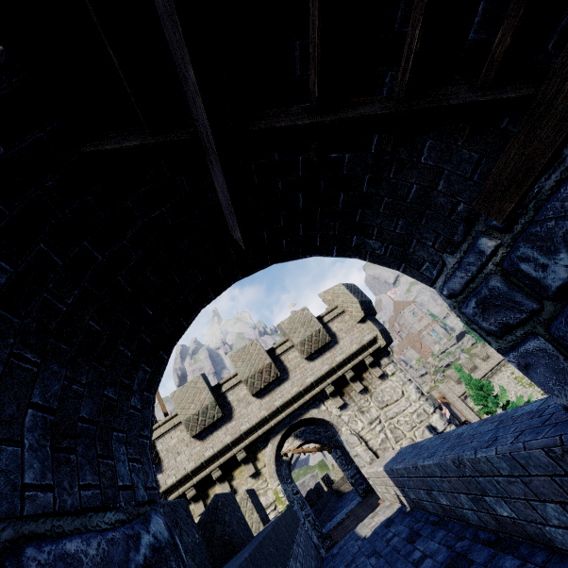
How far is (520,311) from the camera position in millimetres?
2164

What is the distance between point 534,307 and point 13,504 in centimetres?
292

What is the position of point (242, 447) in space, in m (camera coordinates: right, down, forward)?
(-1.48, 5.88, 10.65)

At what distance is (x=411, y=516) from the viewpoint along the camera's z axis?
22.5ft

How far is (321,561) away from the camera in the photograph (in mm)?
8519

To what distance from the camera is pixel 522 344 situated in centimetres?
229

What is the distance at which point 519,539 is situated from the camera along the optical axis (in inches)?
138

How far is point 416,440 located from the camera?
35.3 feet

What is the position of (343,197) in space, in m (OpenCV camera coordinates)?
(0.49, -0.71, 2.51)

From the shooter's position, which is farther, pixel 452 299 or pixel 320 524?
pixel 320 524

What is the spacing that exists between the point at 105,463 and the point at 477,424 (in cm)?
492

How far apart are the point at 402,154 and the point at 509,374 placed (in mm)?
58367

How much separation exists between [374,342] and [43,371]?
1221 cm

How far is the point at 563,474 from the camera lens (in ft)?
7.74

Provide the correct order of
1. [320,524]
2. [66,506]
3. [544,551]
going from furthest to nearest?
[320,524] > [544,551] > [66,506]

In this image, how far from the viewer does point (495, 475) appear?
3212 millimetres

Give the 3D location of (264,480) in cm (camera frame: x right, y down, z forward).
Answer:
(-68, 690, 1039)

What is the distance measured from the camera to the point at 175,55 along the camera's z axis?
1.09 m

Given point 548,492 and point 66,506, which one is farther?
point 548,492

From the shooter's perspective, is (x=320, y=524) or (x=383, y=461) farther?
(x=320, y=524)

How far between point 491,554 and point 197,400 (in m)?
9.44

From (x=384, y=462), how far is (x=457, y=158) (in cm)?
876

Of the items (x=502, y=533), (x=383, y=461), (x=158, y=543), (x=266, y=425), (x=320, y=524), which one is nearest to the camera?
(x=158, y=543)
